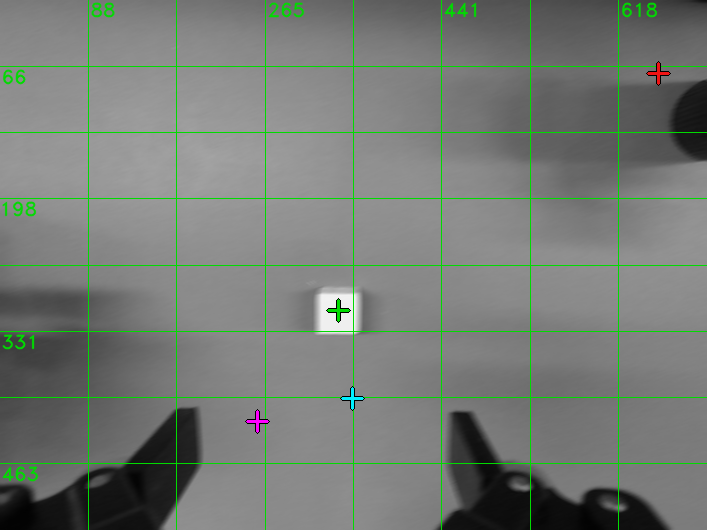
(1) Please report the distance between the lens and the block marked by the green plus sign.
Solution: 0.507 m.
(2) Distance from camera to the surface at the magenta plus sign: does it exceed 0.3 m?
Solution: Yes.
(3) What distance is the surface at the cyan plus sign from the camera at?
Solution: 0.572 m.
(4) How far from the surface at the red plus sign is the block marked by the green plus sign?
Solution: 0.482 m.
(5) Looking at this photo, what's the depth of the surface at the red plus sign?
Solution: 0.512 m.
